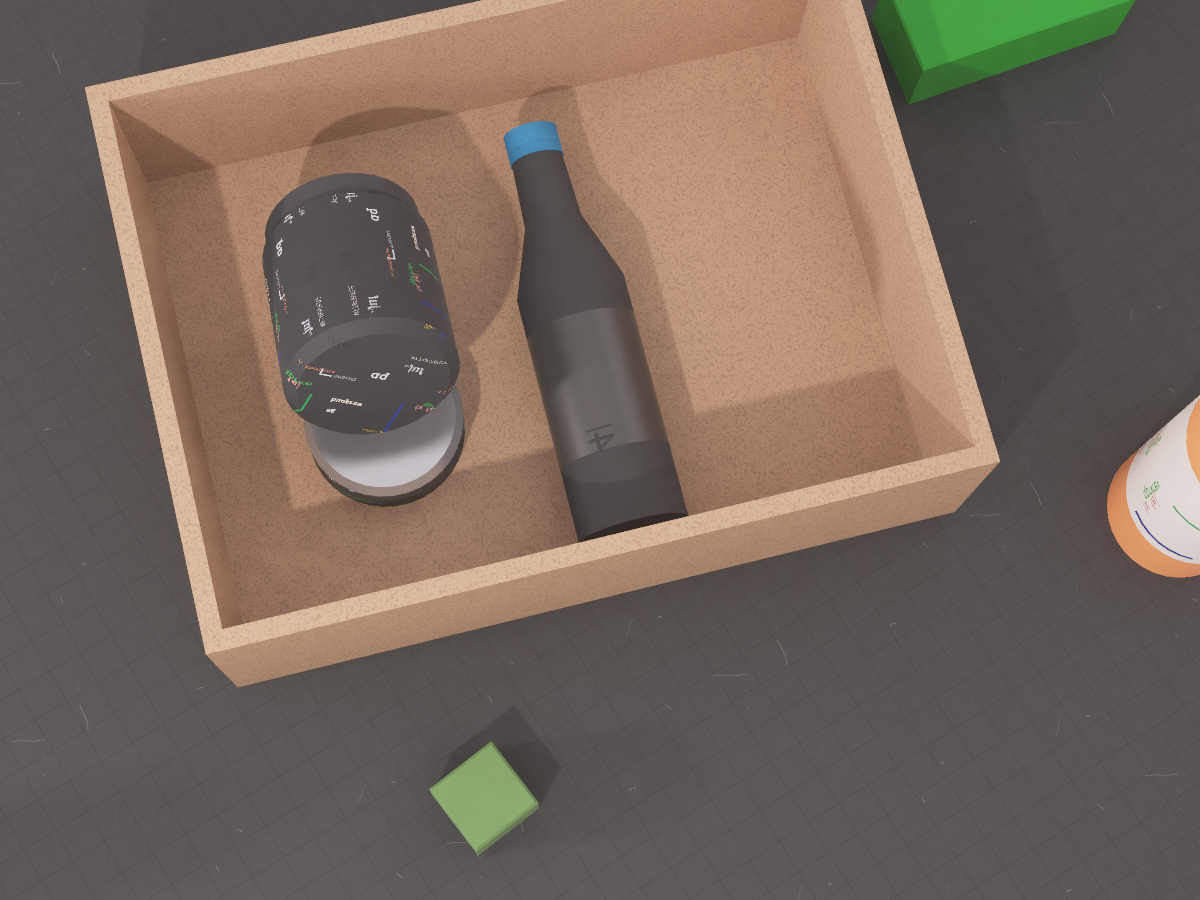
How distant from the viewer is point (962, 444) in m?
1.115

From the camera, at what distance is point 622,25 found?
3.907ft

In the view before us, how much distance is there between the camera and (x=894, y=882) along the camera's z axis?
115.9 cm

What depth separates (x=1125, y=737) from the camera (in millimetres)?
1181

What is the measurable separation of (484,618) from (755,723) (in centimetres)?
15.6

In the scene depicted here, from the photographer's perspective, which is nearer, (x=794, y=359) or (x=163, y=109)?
(x=163, y=109)

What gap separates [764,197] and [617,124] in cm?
9.4

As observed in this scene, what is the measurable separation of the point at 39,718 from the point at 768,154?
507 mm

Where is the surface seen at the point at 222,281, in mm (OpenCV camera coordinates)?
(-210, -94, 1223)

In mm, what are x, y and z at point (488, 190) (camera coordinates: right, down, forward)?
(-63, -146, 1240)

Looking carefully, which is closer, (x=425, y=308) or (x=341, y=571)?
(x=425, y=308)

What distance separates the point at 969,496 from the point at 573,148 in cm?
29.6

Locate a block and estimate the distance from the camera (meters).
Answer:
(484, 798), 1.123 meters

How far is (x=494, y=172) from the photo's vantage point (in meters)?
1.243

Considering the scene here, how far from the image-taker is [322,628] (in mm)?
1067

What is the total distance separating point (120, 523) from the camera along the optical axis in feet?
3.910

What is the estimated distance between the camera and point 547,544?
1193 mm

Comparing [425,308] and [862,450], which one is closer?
[425,308]
